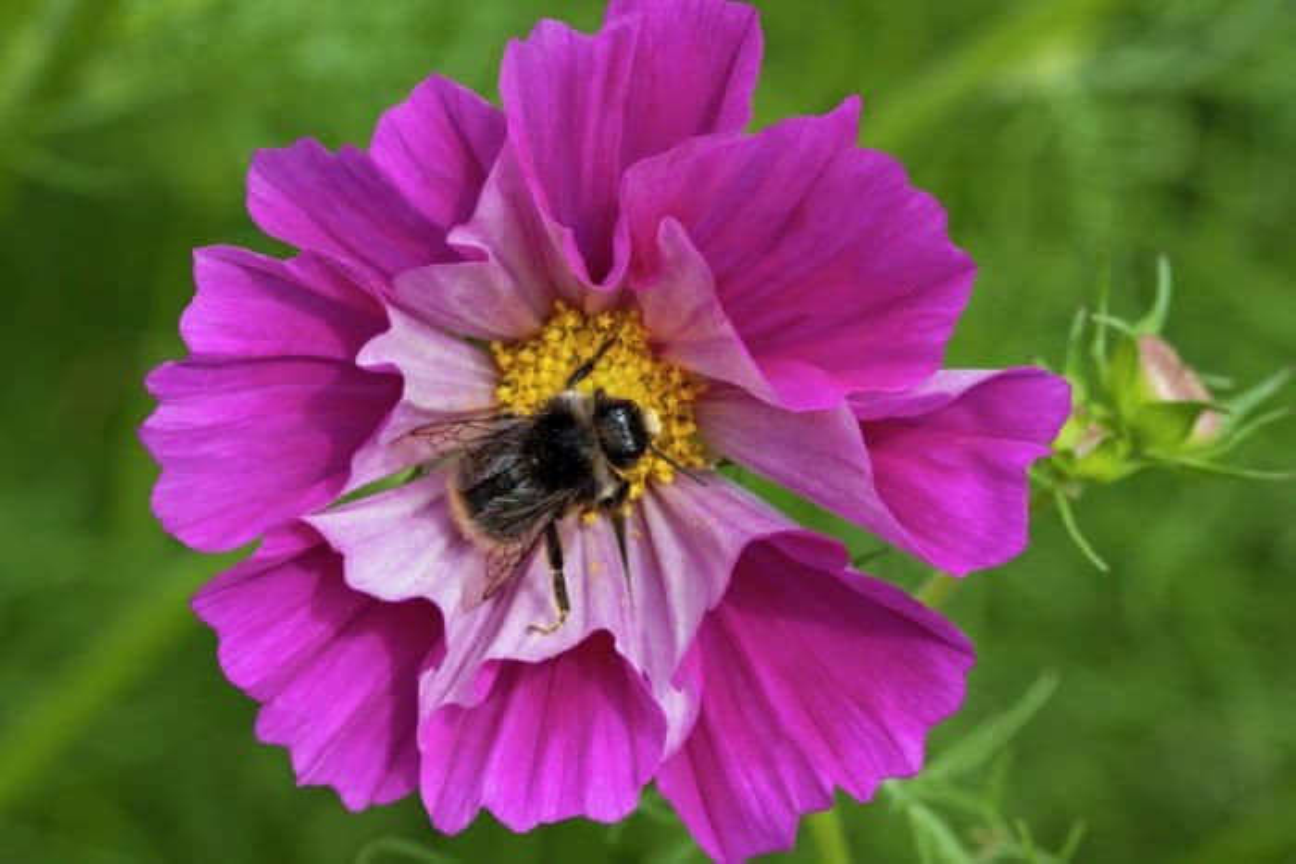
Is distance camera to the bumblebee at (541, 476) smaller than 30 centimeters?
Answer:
yes
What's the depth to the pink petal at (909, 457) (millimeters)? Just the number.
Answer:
163
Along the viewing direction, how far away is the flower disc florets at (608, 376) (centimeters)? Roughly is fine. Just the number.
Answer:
18
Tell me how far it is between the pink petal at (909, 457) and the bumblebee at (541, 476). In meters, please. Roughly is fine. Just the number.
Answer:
0.03
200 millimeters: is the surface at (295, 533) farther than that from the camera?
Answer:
no
